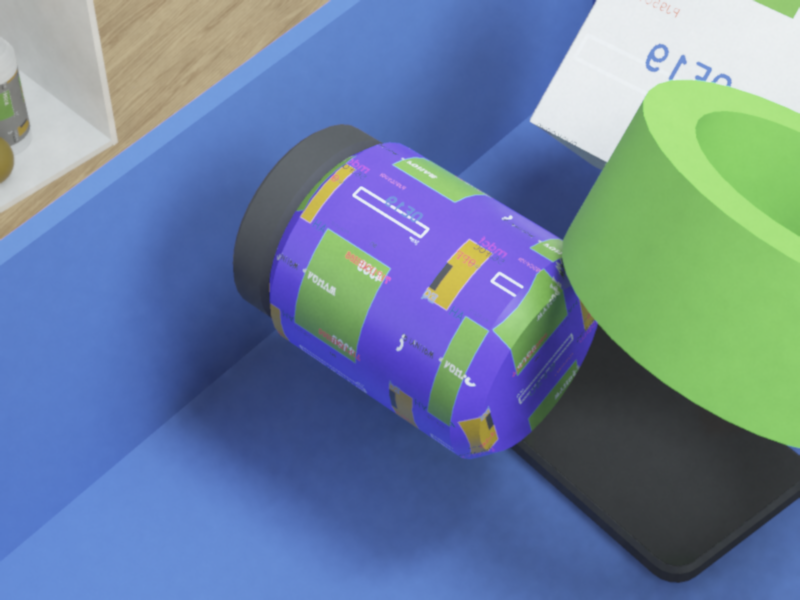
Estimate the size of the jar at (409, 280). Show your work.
Physical size ≈ 11.0 cm
Edge pixels: (262, 182), (567, 385)
Size in the image = √((567 − 262)² + (385 − 182)²) = 366 px
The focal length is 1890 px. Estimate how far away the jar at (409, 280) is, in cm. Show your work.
Distance from the camera = focal length × physical size / size in the image = 1890 × 11.0 / 366 = 56.8 cm
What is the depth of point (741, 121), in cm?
54.3
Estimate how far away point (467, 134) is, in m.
0.73
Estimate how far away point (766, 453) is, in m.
0.63
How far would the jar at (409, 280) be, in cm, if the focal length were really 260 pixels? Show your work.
Distance from the camera = focal length × physical size / size in the image = 260 × 11.0 / 366 = 7.8 cm
